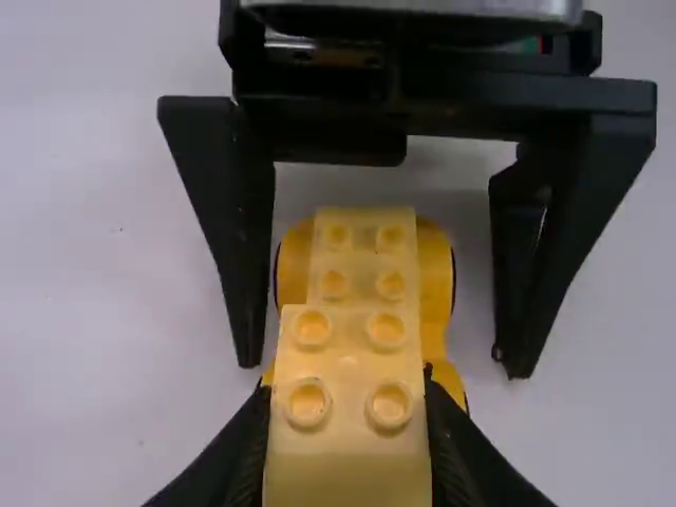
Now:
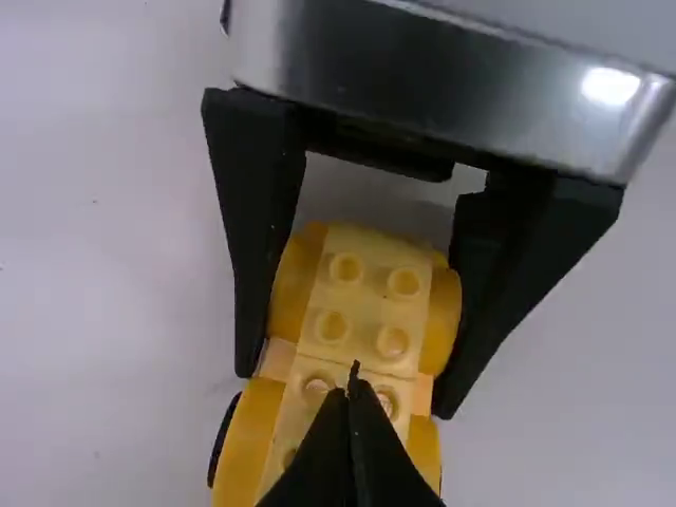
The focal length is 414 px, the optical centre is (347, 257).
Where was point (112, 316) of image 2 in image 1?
[146, 323]
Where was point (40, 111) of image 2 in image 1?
[74, 168]
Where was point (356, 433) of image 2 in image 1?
on the gripper
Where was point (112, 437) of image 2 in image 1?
[155, 427]
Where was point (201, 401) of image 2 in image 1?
[231, 386]
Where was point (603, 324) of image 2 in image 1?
[606, 268]
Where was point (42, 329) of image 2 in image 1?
[88, 342]
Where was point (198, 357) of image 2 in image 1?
[224, 348]
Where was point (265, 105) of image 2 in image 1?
moved
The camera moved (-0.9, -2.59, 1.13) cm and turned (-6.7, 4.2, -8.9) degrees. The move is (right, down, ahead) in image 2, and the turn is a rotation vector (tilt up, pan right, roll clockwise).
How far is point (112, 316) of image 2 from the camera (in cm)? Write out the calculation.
In image 1: (146, 323)
Lens distortion: small
Without the rotation = (146, 323) rotated by (6.7, -4.2, 8.9) degrees = (104, 241)
Parallax in y = 241 − 316 = -75 px
Pixels from centre = 241 − 257 = -16 px
Depth = (focal length × move down − pixels from centre × move ahead) / parallax = (414 × (-2.59) − (-16) × 1.13) / (-75) = (-1072.26 − (-18.08)) / (-75) = -1054.18 / (-75) = 14.1 cm
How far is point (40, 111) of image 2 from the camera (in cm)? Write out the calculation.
In image 1: (74, 168)
Lens distortion: small
Without the rotation = (74, 168) rotated by (6.7, -4.2, 8.9) degrees = (39, 61)
Parallax in y = 61 − 111 = -50 px
Pixels from centre = 61 − 257 = -196 px
Depth = (focal length × move down − pixels from centre × move ahead) / parallax = (414 × (-2.59) − (-196) × 1.13) / (-50) = (-1072.26 − (-221.48)) / (-50) = -850.78 / (-50) = 17.0 cm
